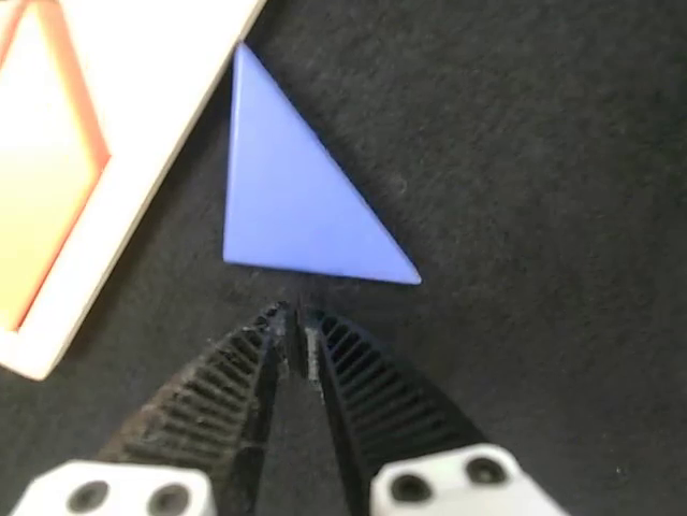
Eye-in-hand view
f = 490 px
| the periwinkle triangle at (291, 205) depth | 0.123m |
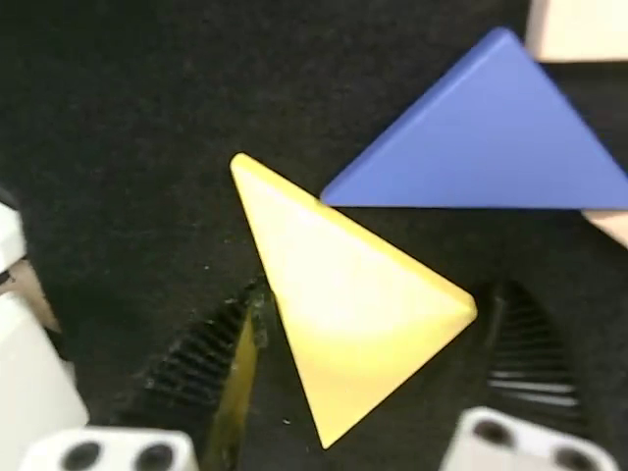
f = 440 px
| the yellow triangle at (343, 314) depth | 0.118m |
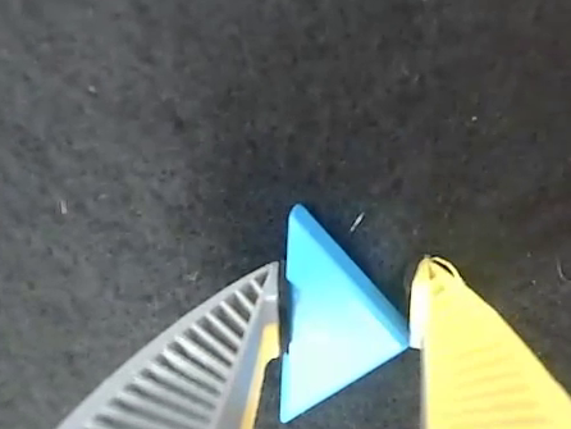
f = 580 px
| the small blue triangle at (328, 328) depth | 0.126m |
